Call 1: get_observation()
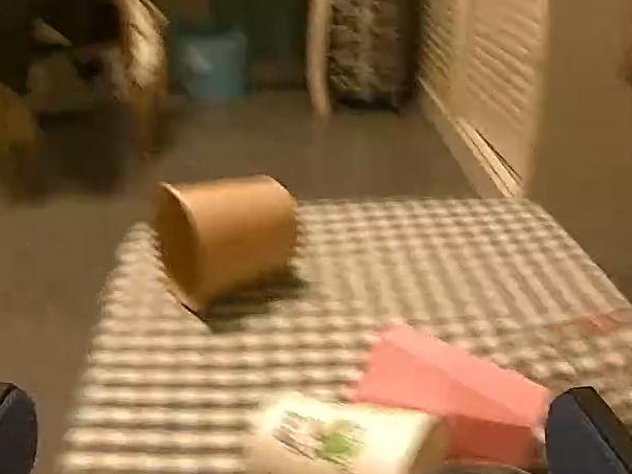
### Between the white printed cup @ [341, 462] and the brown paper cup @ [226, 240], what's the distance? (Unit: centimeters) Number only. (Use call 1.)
21.1

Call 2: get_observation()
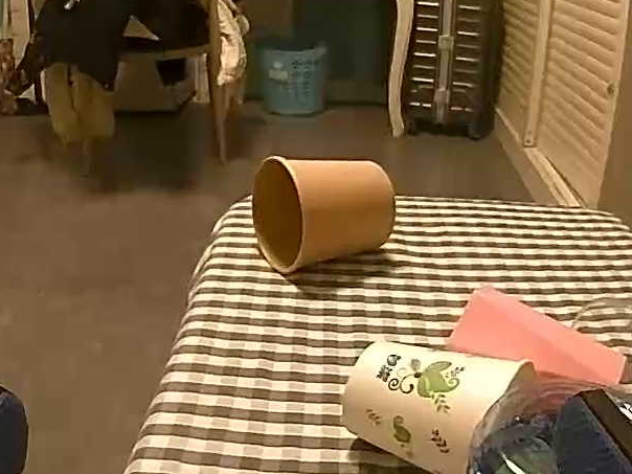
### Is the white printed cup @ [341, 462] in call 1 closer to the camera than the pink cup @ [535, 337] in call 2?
yes

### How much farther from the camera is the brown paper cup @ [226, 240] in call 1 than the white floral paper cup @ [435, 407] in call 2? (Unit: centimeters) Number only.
16.5

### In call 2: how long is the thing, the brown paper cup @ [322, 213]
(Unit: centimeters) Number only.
11.4

